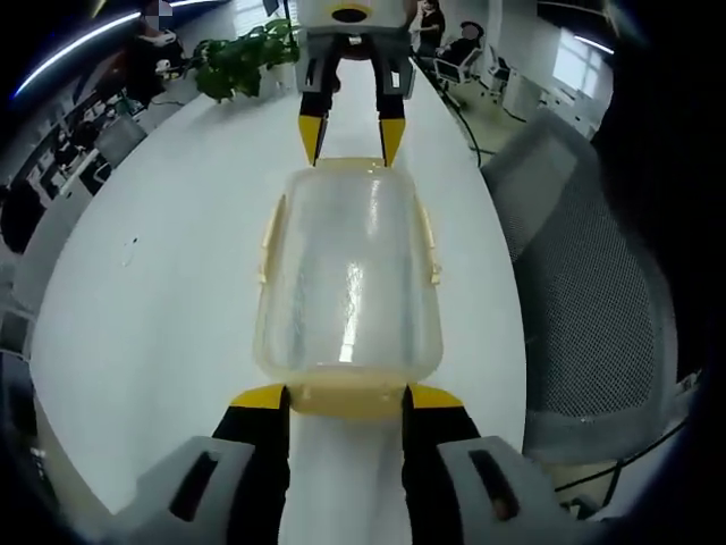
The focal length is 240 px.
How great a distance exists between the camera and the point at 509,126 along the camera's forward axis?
216.3 cm

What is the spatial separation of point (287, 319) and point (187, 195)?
35.3 cm

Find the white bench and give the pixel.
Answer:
(146,284)

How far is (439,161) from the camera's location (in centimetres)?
35.6

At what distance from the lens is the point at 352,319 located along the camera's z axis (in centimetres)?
17.9

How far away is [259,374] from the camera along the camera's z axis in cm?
20.0

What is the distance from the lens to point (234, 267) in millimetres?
259

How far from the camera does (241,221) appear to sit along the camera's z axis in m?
0.297

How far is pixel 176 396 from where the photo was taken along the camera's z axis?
0.593 ft

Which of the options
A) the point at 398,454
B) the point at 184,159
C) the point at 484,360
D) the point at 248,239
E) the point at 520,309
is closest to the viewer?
the point at 398,454

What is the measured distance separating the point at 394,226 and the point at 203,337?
0.230m

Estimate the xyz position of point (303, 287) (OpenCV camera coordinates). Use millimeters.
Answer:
(-43, 11, 189)

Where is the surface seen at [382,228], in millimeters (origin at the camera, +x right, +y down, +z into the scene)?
(23, -41, 213)

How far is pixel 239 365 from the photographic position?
0.203 meters

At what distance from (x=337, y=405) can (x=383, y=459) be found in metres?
0.110

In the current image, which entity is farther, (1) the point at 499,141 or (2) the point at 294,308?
(1) the point at 499,141

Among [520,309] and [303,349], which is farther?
[520,309]

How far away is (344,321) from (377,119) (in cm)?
45.1
